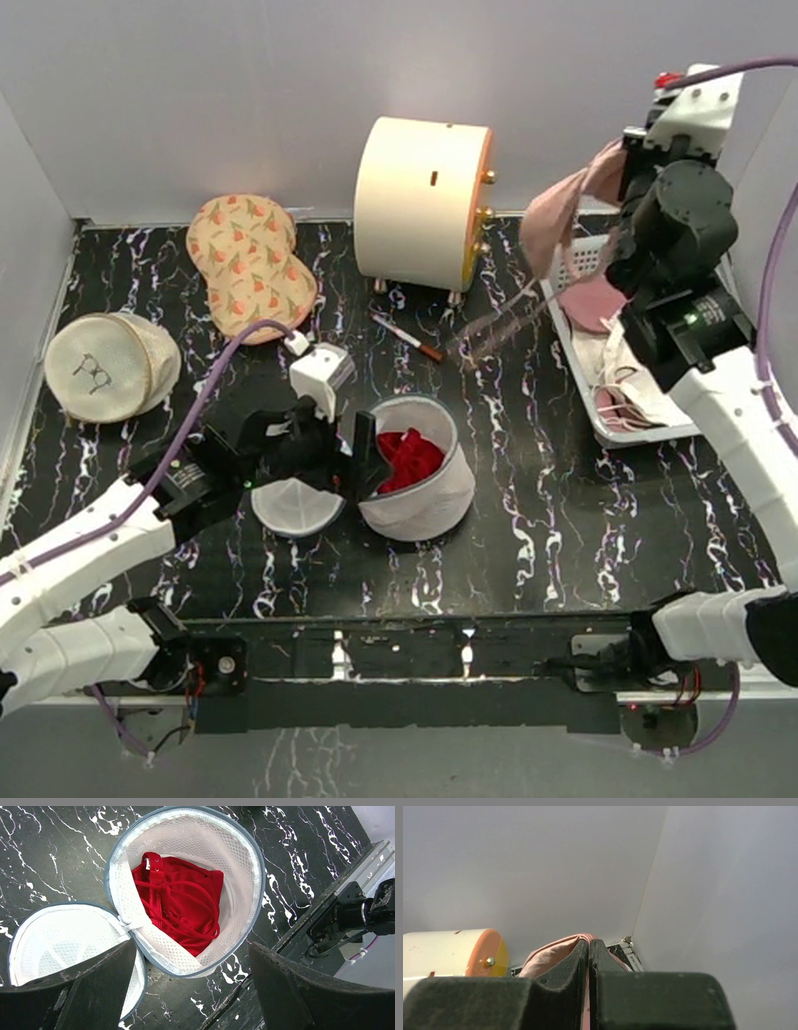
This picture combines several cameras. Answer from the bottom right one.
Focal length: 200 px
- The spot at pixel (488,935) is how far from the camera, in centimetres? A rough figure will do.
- Estimated at 44 centimetres.
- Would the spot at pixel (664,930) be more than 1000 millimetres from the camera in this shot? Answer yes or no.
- no
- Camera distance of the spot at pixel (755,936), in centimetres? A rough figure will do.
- Close to 35 centimetres.
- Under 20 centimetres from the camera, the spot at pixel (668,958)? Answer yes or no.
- no
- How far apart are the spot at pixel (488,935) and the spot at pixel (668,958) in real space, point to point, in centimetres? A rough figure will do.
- Straight line: 48 centimetres.
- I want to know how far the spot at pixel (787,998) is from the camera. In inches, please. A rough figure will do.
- Maybe 13 inches.
